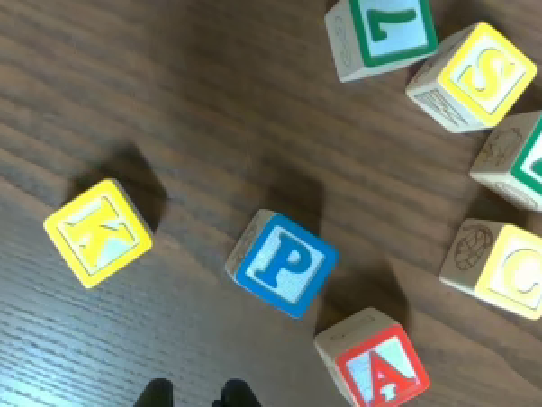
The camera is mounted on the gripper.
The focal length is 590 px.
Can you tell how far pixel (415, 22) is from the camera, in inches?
9.0
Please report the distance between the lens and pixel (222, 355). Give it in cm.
24.9
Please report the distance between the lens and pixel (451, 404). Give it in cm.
27.0
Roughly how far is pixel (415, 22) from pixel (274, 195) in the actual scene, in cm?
8.6
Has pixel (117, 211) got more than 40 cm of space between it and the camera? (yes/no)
no
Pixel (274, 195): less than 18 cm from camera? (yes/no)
no
